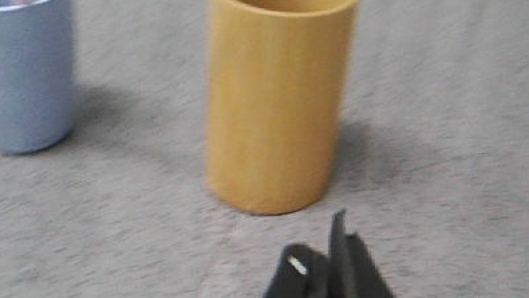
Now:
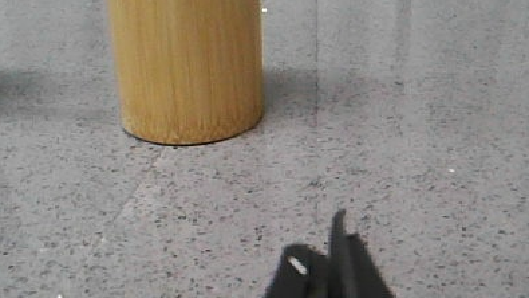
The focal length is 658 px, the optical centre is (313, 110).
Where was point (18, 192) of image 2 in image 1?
[114, 252]
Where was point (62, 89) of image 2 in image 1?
[151, 120]
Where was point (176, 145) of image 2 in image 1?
[250, 214]
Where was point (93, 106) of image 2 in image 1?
[178, 148]
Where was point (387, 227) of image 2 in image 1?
out of view
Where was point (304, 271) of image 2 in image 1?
on the gripper
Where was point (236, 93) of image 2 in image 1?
[308, 176]
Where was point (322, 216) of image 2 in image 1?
out of view
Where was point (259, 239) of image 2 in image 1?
out of view
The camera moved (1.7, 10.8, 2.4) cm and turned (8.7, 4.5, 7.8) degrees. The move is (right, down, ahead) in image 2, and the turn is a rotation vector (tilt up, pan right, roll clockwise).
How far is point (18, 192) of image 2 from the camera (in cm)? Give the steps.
Match in image 1: (114, 252)
Lens distortion: small
Corrected for the turn = (114, 252) rotated by (-8.7, -4.5, -7.8) degrees = (75, 398)
Disparity in y = 398 - 192 = 206 px
Pixels from centre = 398 - 110 = 288 px
Depth = (focal length · move down - pixels from centre · move ahead) / disparity = (658 · 10.8 - 288 · 2.4) / 206 = (7106.4 - 691.2) / 206 = 6415.2 / 206 = 31.1 cm
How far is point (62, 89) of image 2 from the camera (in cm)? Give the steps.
Match in image 1: (151, 120)
Lens distortion: small
Corrected for the turn = (151, 120) rotated by (-8.7, -4.5, -7.8) degrees = (102, 249)
Disparity in y = 249 - 89 = 160 px
Pixels from centre = 249 - 110 = 139 px
Depth = (focal length · move down - pixels from centre · move ahead) / disparity = (658 · 10.8 - 139 · 2.4) / 160 = (7106.4 - 333.6) / 160 = 6772.8 / 160 = 42.3 cm
